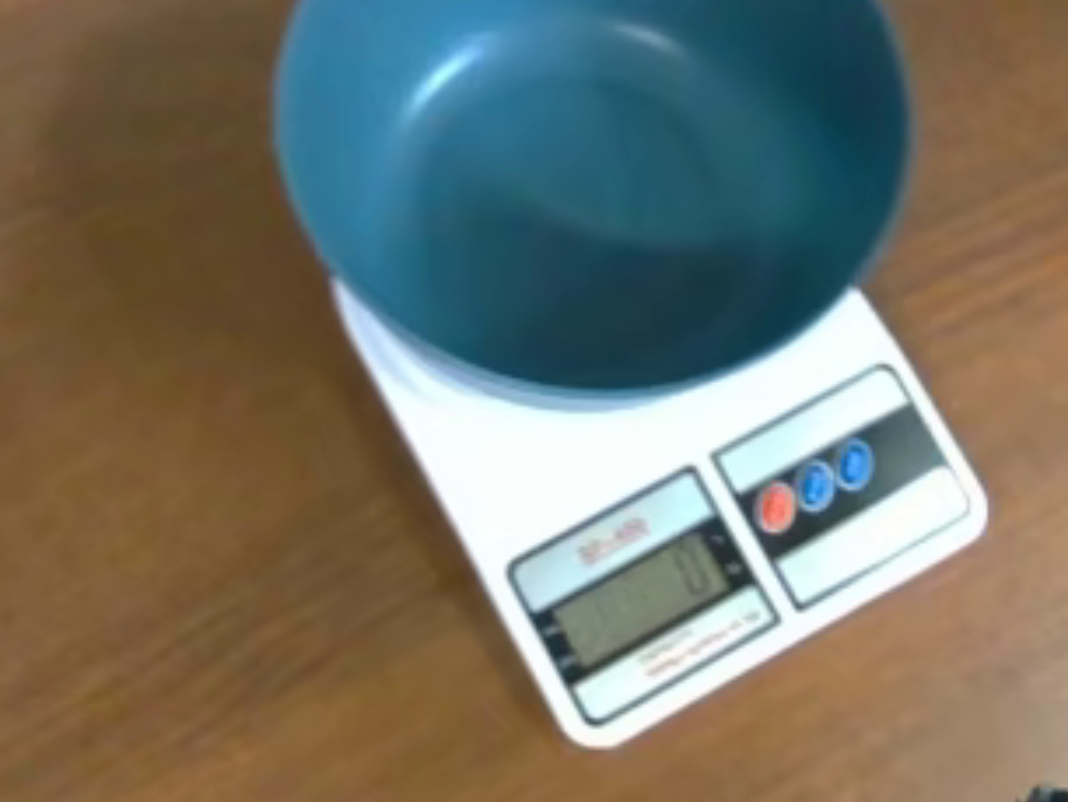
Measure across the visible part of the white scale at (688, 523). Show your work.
Actual size: about 15.2 cm
Opposite edges: (458, 525), (867, 302)
Size in pixels = sqrt((867 - 458)^2 + (525 - 302)^2) = 466 px
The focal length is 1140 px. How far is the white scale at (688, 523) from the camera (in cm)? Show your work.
Depth = focal length * actual size / size in pixels = 1140 * 15.2 / 466 = 37.2 cm
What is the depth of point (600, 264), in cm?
35.7
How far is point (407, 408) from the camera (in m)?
0.358
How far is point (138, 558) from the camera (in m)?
0.366
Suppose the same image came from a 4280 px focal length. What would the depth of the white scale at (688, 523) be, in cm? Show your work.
Depth = focal length * actual size / size in pixels = 4280 * 15.2 / 466 = 139.6 cm
